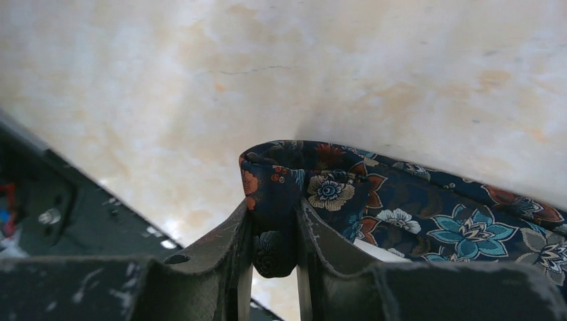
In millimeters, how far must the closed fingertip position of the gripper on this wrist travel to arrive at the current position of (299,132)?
60

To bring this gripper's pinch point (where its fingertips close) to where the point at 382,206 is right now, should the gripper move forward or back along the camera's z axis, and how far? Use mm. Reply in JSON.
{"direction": "forward", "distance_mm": 22}

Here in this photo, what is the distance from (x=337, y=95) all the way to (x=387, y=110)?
0.03 m

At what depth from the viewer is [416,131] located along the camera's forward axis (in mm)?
170

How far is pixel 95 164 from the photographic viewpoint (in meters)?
0.25

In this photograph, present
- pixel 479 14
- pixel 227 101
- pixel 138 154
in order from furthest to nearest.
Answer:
pixel 138 154 → pixel 227 101 → pixel 479 14

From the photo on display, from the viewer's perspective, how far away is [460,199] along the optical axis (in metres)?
0.16

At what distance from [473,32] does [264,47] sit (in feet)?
0.39

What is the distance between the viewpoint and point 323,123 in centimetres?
18.5

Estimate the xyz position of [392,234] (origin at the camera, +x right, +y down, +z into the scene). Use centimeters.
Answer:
(6.6, 4.4, 17.6)

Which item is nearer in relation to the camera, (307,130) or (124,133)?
(307,130)

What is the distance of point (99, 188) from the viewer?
250 millimetres

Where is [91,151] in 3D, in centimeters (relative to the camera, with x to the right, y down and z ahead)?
(-16.5, -0.9, 24.6)

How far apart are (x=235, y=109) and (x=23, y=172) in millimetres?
220

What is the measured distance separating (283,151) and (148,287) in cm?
12.3

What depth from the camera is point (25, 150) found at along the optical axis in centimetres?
26.1

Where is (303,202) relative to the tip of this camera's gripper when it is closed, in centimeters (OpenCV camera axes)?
(1.3, -0.2, -1.9)

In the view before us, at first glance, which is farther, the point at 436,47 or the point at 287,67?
the point at 287,67

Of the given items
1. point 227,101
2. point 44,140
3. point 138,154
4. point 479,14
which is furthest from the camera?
point 44,140

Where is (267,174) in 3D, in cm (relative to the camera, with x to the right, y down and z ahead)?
(-0.7, 0.5, 11.8)

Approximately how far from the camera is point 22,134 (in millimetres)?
267

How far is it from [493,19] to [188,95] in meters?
0.19

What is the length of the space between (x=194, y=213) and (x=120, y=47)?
0.461 feet

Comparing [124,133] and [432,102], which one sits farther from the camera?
[124,133]

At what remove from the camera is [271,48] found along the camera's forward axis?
0.19 metres

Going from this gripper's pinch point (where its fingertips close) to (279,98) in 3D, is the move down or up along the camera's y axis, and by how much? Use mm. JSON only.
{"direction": "up", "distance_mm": 62}

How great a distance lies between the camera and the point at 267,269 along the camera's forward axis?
4.94 inches
